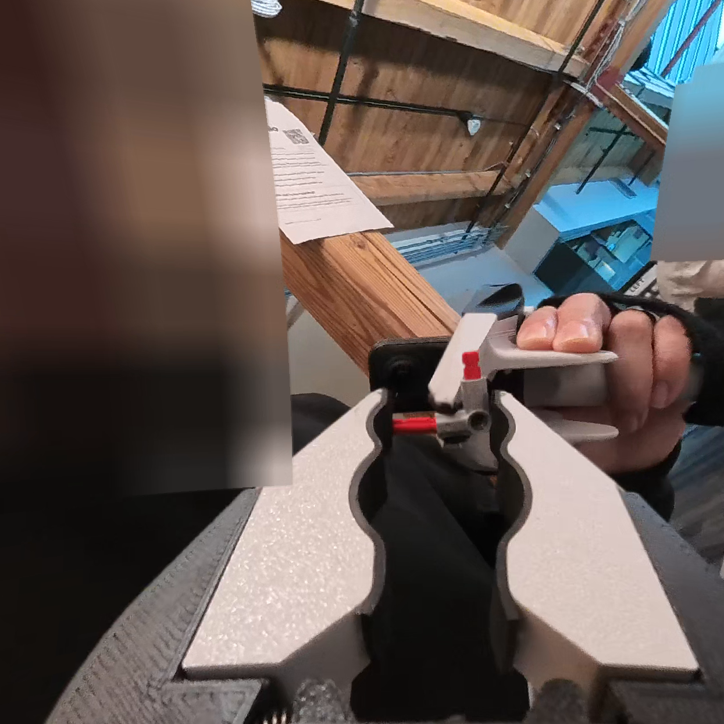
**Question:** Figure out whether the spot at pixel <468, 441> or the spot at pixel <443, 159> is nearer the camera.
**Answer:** the spot at pixel <468, 441>

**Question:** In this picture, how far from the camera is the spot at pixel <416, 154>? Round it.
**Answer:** 4.5 m

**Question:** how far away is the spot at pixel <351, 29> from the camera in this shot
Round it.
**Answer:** 2.7 m

